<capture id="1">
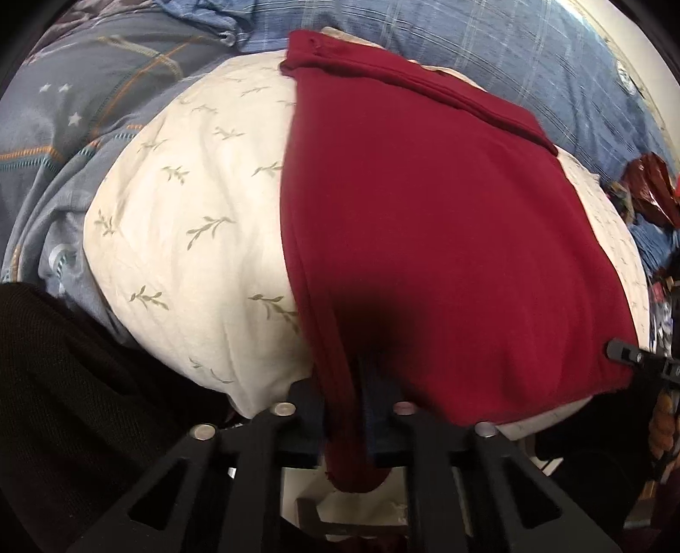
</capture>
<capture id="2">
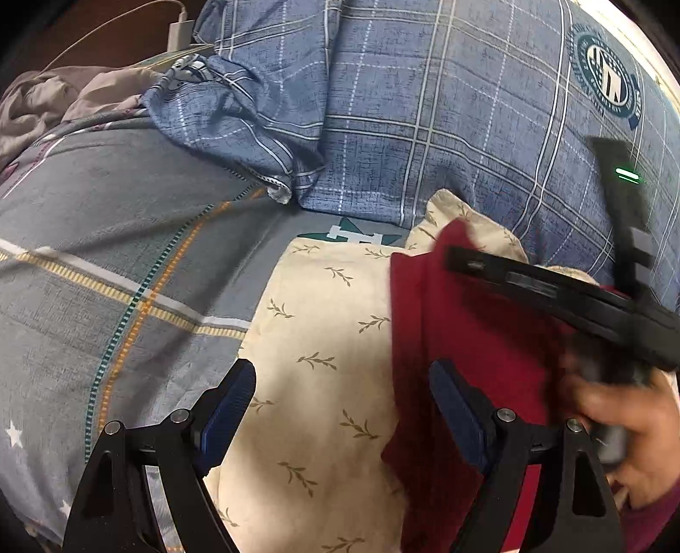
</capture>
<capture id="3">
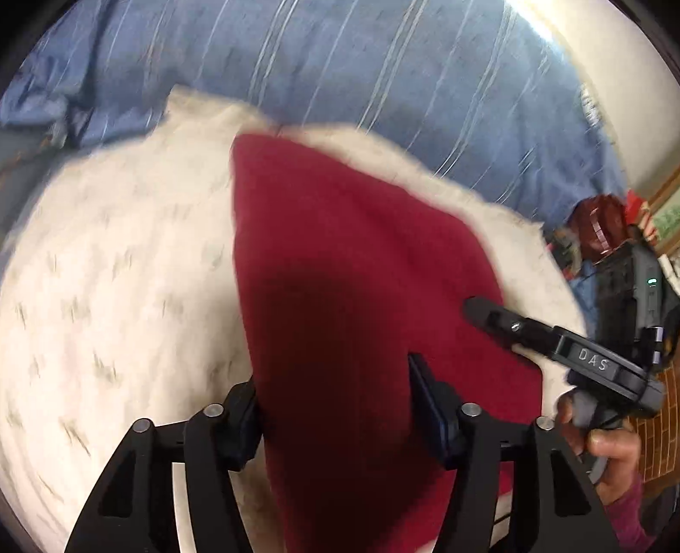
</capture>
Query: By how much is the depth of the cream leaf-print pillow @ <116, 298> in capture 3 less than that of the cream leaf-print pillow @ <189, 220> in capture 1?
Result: 38 mm
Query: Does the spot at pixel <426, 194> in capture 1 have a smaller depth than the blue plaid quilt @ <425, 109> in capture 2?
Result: yes
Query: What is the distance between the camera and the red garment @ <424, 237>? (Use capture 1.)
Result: 141 mm
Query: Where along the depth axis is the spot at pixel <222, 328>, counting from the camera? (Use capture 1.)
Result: 127 mm
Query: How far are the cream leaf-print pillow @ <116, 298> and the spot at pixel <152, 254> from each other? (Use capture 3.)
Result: 31 mm
